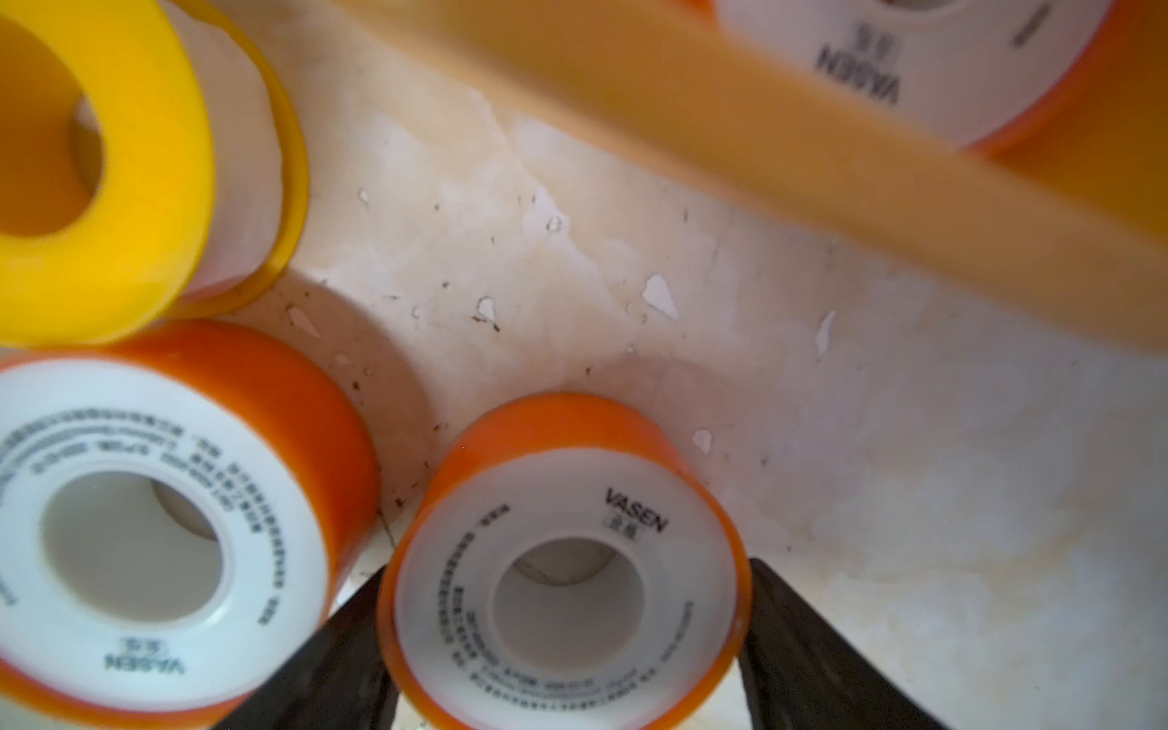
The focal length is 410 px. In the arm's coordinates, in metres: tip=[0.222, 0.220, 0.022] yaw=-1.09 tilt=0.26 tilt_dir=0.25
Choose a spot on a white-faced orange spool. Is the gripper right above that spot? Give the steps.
White-faced orange spool: pixel (152, 619)
Spot straight below the gripper: (571, 547)
Offset right in the image ≈ -0.081 m
Offset up in the image ≈ 0.006 m (measured parallel to the ground, though from here the point appears below the landing spot)
Image right, in the arm's axes = (cos(yaw), sin(yaw)) = (cos(-1.09), sin(-1.09)) = (0.462, -0.887)
Image up, in the arm's axes = (-sin(yaw), cos(yaw)) = (0.887, 0.462)
Move = offset right × image right + offset up × image up = -0.081 × (0.462, -0.887) + 0.006 × (0.887, 0.462) = (-0.032, 0.075) m
New position = tip + move = (0.222, 0.220) + (-0.032, 0.075) = (0.190, 0.295) m
Length of the move = √((-0.032)² + 0.075²) = 0.082 m
Lined up (within 0.02 m)? 0.082 ≥ 0.02, so no
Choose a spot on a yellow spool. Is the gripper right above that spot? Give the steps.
Yellow spool: pixel (99, 260)
Spot straight below the gripper: (571, 547)
Offset right in the image ≈ -0.075 m
Offset up in the image ≈ 0.068 m
Image right, in the arm's axes = (cos(yaw), sin(yaw)) = (cos(-1.09), sin(-1.09)) = (0.462, -0.887)
Image up, in the arm's axes = (-sin(yaw), cos(yaw)) = (0.887, 0.462)
Move = offset right × image right + offset up × image up = -0.075 × (0.462, -0.887) + 0.068 × (0.887, 0.462) = (0.026, 0.098) m
New position = tip + move = (0.222, 0.220) + (0.026, 0.098) = (0.248, 0.318) m
Length of the move = √(0.026² + 0.098²) = 0.101 m
Lined up (within 0.02 m)? 0.101 ≥ 0.02, so no
